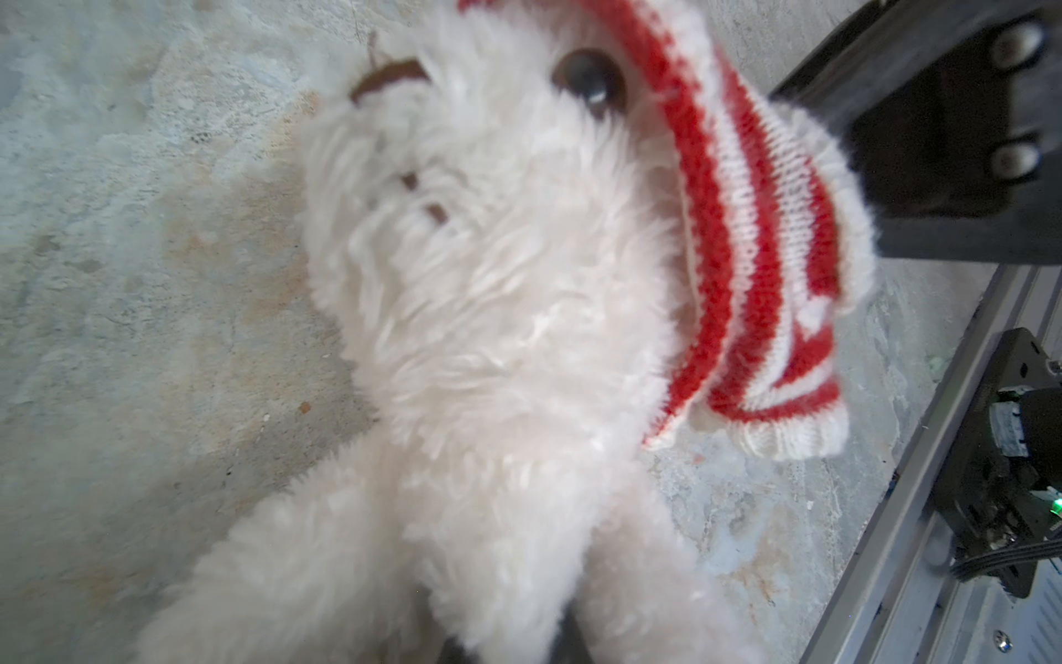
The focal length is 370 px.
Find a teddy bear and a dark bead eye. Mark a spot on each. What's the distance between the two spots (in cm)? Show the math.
Teddy bear: pixel (588, 236), depth ≈ 6.6 cm
Dark bead eye: pixel (588, 74), depth ≈ 6.8 cm
Gap across the image ≈ 2.8 cm
Depth gap = 6.8 - 6.6 = 0.2 cm
Total distance = √(gap across the image² + depth gap²) = √(2.8² + 0.2²) = 2.8 cm
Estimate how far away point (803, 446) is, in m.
0.093
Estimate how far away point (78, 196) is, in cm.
12.9
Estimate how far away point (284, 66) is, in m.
0.165
